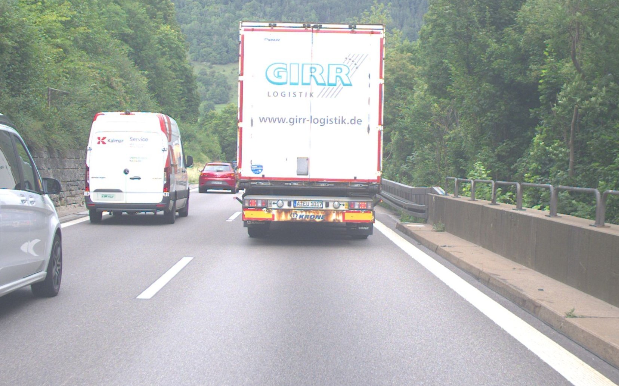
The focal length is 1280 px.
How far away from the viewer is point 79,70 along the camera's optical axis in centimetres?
4185

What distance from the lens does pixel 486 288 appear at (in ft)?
51.0

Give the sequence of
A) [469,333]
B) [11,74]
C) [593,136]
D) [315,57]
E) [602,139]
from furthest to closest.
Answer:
1. [593,136]
2. [602,139]
3. [11,74]
4. [315,57]
5. [469,333]

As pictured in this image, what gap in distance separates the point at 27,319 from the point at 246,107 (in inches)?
387

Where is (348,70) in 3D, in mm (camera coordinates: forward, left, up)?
(21663, -666, 2068)

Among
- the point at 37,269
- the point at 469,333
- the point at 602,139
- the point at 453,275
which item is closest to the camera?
the point at 469,333

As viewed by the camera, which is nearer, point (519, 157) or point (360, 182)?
point (360, 182)

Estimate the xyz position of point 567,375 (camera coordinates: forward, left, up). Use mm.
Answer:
(9178, -1845, -1302)

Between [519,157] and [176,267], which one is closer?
[176,267]

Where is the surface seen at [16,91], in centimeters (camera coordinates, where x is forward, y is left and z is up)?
(3035, 695, 239)

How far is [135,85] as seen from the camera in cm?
5220

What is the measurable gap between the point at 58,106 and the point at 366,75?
14870mm

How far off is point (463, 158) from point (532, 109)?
14.9m

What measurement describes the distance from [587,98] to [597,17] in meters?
2.21

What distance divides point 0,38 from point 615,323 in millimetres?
19657

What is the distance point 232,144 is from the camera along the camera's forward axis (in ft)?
71.2

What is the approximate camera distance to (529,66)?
45646 millimetres

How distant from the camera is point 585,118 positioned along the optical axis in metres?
36.7

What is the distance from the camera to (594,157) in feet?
127

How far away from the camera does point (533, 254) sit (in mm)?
17390

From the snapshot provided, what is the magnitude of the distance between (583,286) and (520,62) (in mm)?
32549

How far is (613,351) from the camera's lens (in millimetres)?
9917

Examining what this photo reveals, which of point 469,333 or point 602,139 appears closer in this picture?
point 469,333
